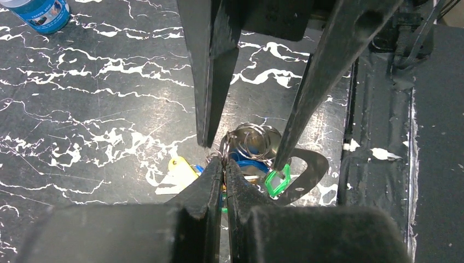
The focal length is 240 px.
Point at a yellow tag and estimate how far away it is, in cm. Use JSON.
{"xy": [183, 172], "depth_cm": 27.7}
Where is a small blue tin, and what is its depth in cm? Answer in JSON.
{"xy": [45, 13], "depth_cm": 33.0}
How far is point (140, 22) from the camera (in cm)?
34.5
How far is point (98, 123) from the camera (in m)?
0.306
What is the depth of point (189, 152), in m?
0.283
